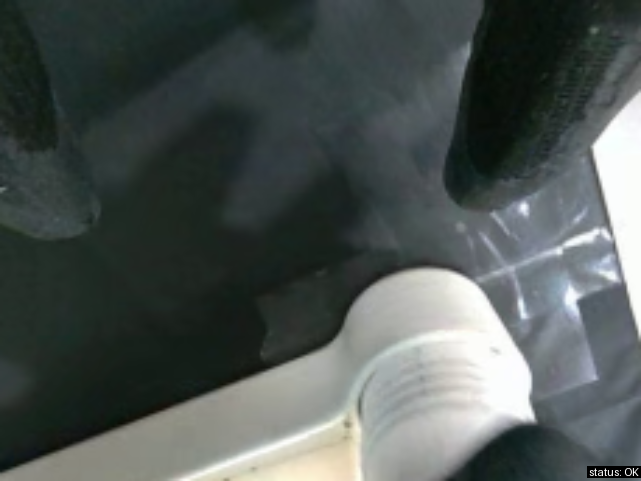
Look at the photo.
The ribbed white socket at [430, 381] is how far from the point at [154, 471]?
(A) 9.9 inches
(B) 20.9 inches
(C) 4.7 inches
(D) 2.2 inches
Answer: C
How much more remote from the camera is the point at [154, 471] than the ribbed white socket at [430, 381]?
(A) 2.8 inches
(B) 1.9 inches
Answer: B
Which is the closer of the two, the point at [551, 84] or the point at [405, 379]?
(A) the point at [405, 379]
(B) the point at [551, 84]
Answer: B
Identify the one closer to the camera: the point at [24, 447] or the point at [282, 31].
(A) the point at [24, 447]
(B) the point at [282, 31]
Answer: B
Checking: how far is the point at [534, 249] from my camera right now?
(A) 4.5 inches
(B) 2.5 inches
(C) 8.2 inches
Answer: C
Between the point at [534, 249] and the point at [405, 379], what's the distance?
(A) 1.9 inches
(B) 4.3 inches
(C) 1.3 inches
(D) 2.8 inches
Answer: D
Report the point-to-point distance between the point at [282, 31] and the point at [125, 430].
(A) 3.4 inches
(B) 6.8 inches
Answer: B
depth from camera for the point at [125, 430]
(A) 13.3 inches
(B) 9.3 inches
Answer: B
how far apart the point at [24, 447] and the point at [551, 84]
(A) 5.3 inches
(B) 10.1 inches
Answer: B
